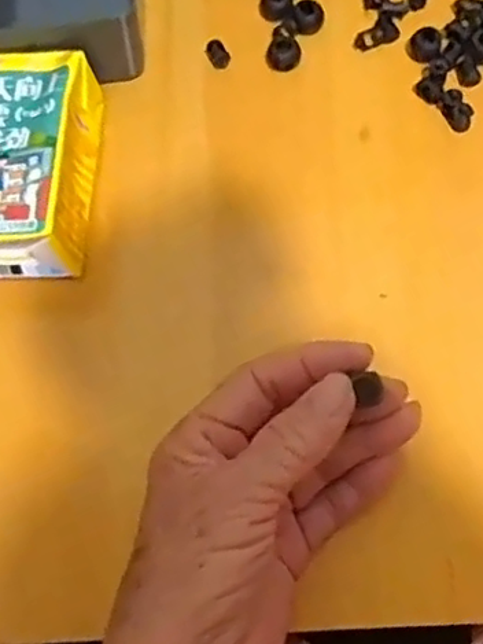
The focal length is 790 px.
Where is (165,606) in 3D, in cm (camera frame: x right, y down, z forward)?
(-2.3, 8.8, 24.7)

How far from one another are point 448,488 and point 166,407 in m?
0.125

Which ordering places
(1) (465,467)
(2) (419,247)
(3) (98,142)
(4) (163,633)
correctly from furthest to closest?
(3) (98,142) → (2) (419,247) → (1) (465,467) → (4) (163,633)

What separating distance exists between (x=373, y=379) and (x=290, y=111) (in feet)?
0.585

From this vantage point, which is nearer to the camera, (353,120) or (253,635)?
(253,635)

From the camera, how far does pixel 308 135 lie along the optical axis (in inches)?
15.91

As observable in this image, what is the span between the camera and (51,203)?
1.172 ft

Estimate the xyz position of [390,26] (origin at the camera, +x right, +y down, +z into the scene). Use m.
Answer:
(0.080, -0.159, 0.420)

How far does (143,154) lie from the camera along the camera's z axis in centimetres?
41.2

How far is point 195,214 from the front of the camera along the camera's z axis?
39.6cm

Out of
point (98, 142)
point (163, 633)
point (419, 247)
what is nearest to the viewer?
point (163, 633)

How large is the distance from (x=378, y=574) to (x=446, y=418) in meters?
0.071

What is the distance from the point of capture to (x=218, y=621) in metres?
0.248

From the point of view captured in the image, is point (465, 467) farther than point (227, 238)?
No

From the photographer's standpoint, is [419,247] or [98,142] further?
[98,142]

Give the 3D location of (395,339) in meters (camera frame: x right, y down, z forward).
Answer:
(0.070, 0.008, 0.351)

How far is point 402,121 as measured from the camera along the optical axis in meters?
0.400

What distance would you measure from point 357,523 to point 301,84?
0.754 ft

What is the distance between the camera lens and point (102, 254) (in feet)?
1.278

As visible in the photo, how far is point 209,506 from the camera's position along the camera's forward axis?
0.842 feet

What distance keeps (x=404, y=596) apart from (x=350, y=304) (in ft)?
0.426

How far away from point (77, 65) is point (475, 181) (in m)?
0.204

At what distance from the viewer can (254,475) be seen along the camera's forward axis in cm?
26.4
